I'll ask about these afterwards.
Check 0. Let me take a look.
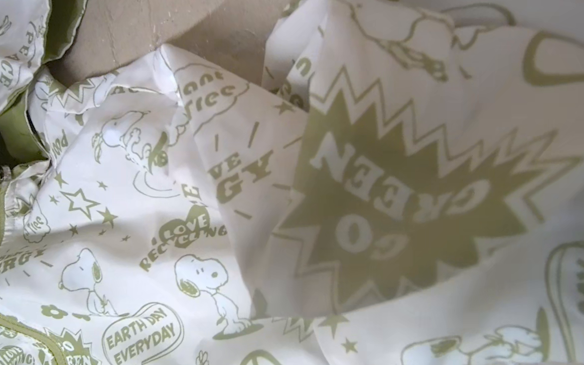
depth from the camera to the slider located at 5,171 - 24.2cm
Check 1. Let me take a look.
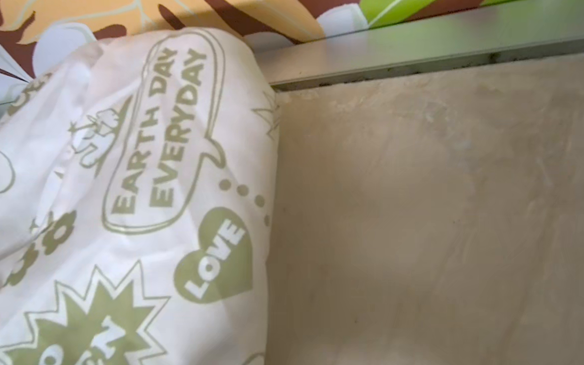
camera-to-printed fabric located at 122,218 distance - 10.9cm
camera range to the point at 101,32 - 22.0cm
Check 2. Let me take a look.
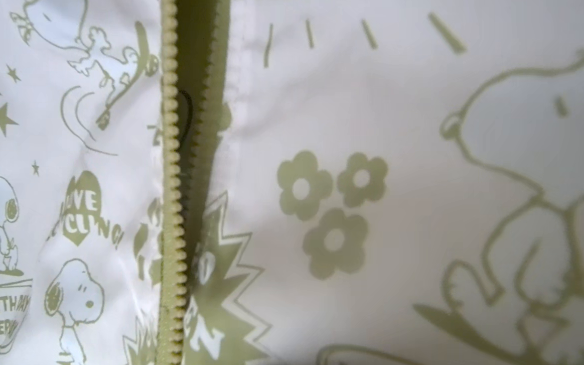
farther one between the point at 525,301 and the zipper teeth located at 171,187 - The zipper teeth located at 171,187
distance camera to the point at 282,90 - 8.6cm
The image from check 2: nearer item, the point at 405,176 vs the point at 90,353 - The point at 405,176
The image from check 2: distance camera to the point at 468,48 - 7.1cm
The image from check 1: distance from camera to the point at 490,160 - 12.9cm
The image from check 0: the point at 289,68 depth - 16.7cm
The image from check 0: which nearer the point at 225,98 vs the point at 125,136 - The point at 225,98
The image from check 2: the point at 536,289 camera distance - 6.4cm
